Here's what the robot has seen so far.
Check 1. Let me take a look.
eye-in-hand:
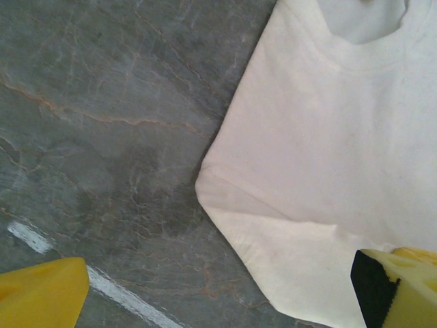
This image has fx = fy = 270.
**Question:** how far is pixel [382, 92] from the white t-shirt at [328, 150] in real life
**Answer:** 8.2 centimetres

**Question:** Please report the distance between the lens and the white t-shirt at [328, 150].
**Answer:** 23.0 centimetres

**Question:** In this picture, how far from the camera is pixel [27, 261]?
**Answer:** 16.8 centimetres

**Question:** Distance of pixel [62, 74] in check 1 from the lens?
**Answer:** 17.4 centimetres

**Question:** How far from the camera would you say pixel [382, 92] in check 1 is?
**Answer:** 24.7 centimetres

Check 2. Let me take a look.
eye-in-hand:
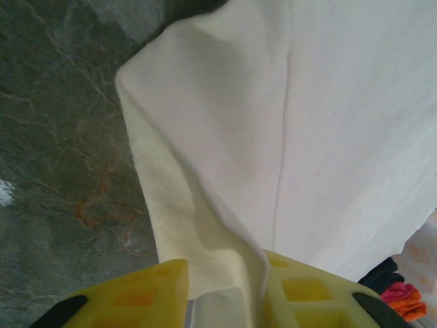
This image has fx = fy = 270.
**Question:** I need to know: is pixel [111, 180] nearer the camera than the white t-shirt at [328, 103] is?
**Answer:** yep

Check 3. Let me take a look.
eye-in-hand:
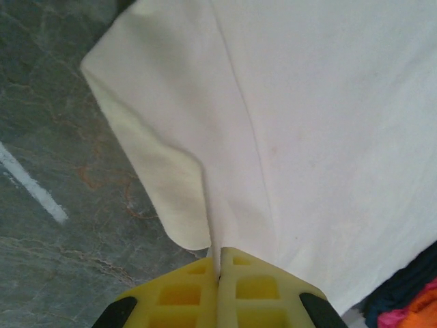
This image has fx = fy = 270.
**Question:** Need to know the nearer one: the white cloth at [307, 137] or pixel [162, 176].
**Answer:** pixel [162, 176]

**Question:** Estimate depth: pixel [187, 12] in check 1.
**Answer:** 19.6 centimetres

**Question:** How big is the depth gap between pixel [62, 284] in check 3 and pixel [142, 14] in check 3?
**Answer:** 5.0 centimetres

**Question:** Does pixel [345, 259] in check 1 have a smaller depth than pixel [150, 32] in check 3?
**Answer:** nope

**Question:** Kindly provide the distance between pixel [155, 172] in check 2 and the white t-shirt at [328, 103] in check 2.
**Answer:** 8.5 centimetres

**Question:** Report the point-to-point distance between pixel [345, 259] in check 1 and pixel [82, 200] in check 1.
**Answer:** 21.7 centimetres

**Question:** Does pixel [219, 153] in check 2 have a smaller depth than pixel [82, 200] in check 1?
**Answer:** yep

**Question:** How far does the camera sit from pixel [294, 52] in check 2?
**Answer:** 9.3 centimetres

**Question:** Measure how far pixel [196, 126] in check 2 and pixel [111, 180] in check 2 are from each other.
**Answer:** 3.3 centimetres

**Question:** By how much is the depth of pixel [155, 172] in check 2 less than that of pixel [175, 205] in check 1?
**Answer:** 10.4 centimetres

